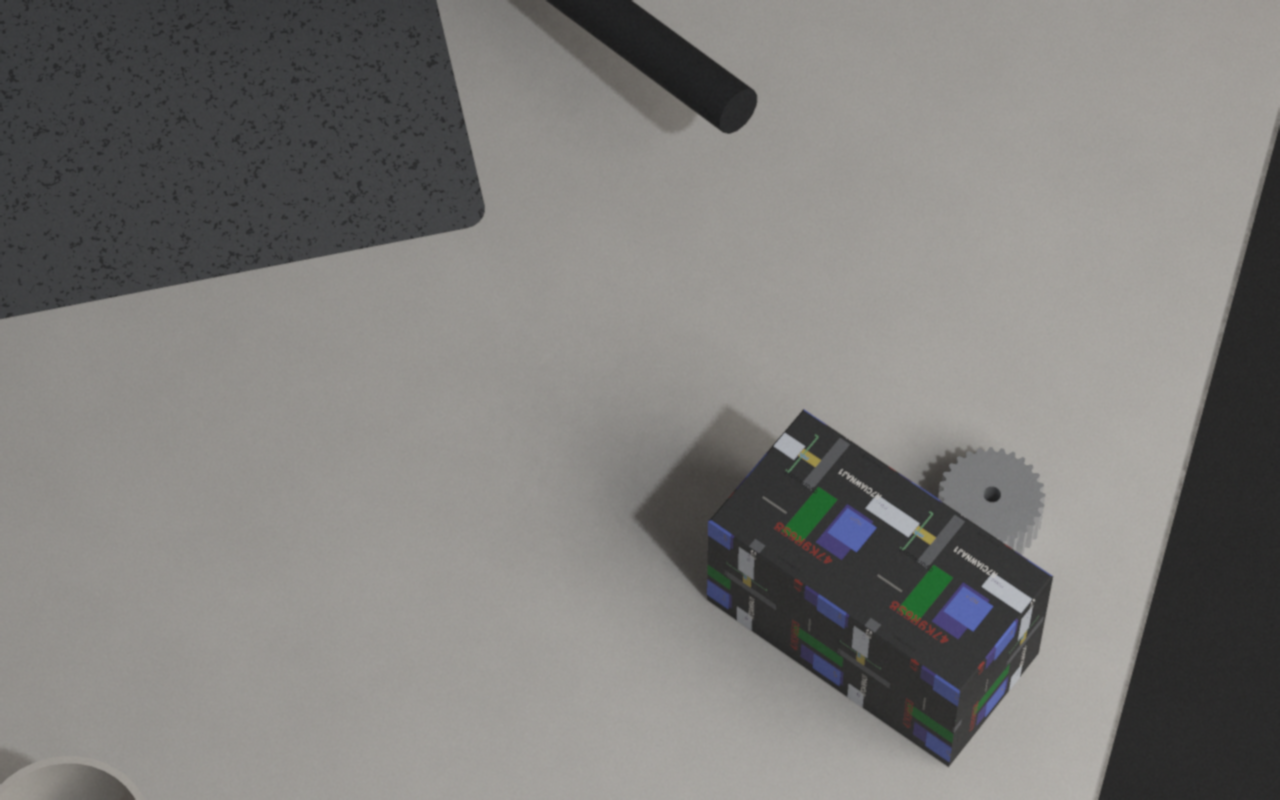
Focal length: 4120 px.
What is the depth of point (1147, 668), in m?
2.494
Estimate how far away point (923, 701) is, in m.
1.608
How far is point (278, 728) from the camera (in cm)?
165.4
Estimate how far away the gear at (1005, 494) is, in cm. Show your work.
Real size ≈ 4.2 cm
Endpoints: (956, 461), (1041, 518)
Size in the image = √((1041 − 956)² + (518 − 461)²) = 102 px
Distance = focal length × real size ÷ size in the image = 4120 × 4.2 ÷ 102 = 169.6 cm
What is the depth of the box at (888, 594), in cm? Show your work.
Real size ≈ 13.8 cm
Endpoints: (736, 488), (1015, 682)
Size in the image = √((1015 − 736)² + (682 − 488)²) = 340 px
Distance = focal length × real size ÷ size in the image = 4120 × 13.8 ÷ 340 = 167.2 cm
